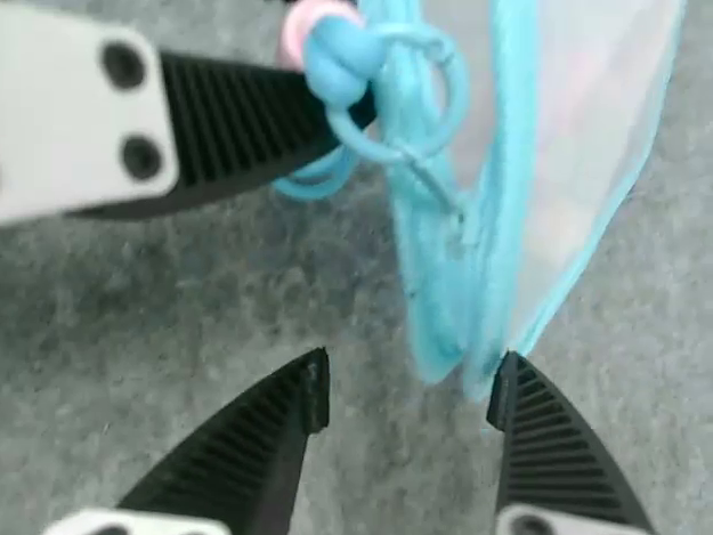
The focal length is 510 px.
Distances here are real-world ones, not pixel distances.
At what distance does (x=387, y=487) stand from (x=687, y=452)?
0.17 meters

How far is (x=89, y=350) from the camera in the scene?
0.18 m

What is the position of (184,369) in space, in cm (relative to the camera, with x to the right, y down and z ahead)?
(-6.4, 3.7, 19.1)

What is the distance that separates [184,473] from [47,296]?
124 mm

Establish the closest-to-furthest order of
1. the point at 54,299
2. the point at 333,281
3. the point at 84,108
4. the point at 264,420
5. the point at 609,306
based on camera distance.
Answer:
the point at 84,108, the point at 264,420, the point at 54,299, the point at 333,281, the point at 609,306

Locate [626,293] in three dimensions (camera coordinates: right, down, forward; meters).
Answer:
(0.136, 0.013, 0.257)

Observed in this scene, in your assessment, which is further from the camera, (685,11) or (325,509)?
(685,11)

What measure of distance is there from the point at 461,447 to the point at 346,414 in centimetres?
5.8

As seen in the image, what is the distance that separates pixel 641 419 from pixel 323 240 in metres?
0.19

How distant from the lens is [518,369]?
119 millimetres

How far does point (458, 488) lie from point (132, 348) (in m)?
0.15

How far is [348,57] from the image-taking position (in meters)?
0.11

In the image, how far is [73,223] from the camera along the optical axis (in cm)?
17.9

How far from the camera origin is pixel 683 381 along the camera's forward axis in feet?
0.89

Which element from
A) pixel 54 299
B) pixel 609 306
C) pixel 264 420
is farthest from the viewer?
pixel 609 306

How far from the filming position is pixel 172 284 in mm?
189

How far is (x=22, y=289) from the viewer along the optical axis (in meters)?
0.17

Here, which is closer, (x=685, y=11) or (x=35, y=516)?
(x=35, y=516)

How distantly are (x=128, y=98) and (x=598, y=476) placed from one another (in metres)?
0.09

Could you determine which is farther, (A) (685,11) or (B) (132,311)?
(A) (685,11)

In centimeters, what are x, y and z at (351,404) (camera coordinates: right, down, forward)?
(-0.2, 5.7, 21.3)

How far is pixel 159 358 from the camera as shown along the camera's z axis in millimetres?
189

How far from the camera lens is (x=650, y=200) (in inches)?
10.17
